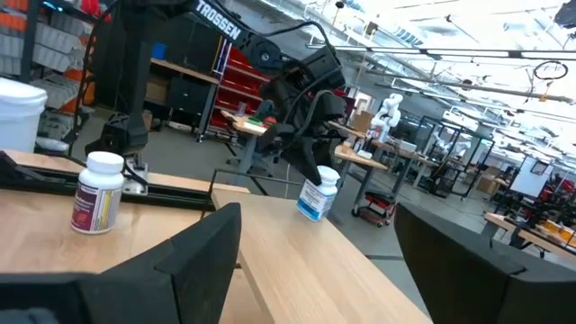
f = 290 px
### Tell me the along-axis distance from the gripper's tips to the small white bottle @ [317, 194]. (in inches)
12.8 in.

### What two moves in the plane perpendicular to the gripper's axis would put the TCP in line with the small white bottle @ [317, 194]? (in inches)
Right: 1.3 in; down: 6.1 in.

